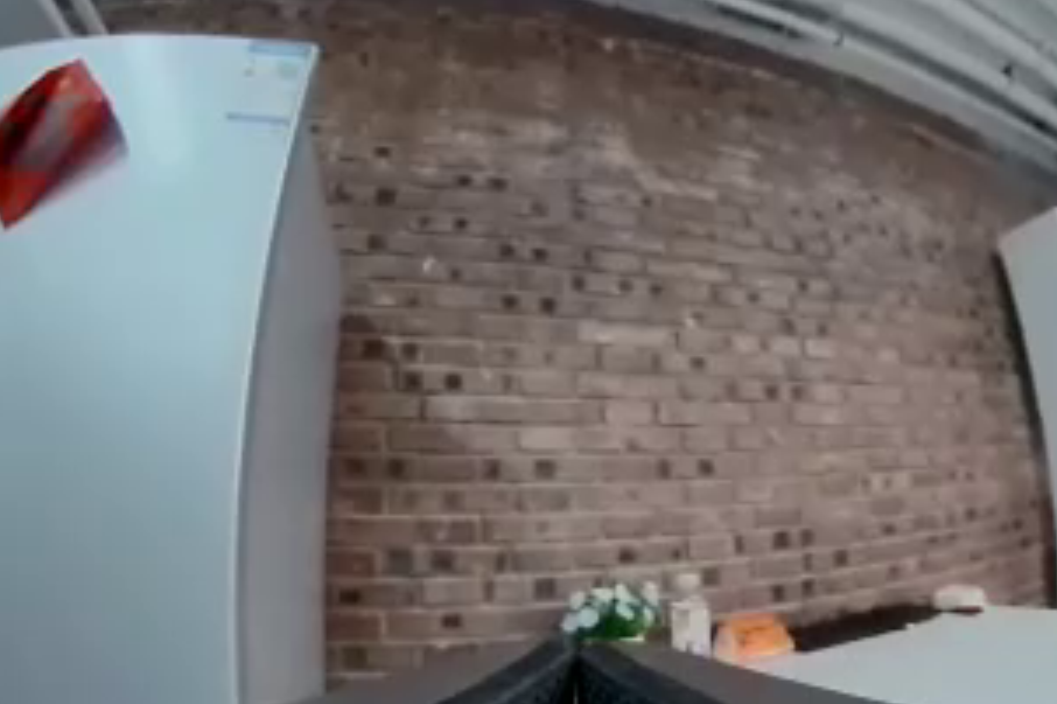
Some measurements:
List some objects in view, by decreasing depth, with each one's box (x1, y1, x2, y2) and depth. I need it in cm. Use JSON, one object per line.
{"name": "orange object", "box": [714, 613, 794, 662], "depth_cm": 96.7}
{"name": "white bottle", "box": [668, 571, 710, 655], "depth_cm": 94.5}
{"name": "white flower plant", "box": [560, 581, 665, 641], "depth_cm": 90.2}

